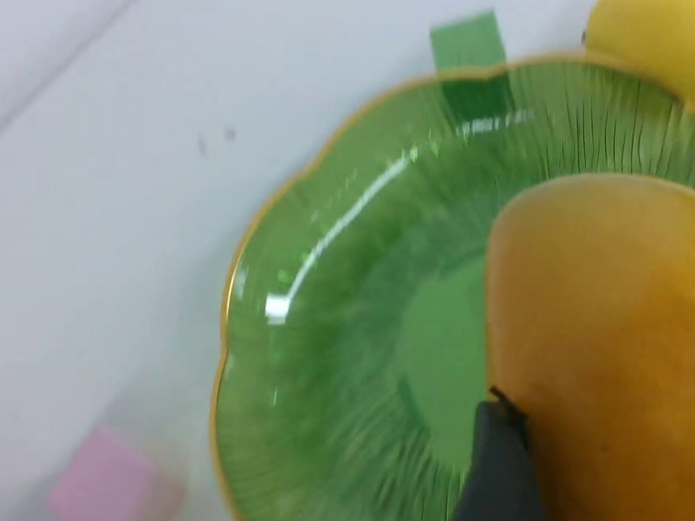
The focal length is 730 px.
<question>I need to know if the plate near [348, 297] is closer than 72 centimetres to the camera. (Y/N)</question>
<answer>Y</answer>
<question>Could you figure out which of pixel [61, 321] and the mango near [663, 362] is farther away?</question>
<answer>pixel [61, 321]</answer>
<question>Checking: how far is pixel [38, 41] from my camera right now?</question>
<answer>46.1 centimetres</answer>
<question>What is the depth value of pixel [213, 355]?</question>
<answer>34.3 centimetres</answer>
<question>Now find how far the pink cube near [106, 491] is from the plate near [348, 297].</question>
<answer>12.1 centimetres</answer>
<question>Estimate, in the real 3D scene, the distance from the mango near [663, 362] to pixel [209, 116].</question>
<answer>35.8 centimetres</answer>
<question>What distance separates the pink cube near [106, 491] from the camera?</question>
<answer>28.5 centimetres</answer>
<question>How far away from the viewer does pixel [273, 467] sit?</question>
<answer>28.9 centimetres</answer>
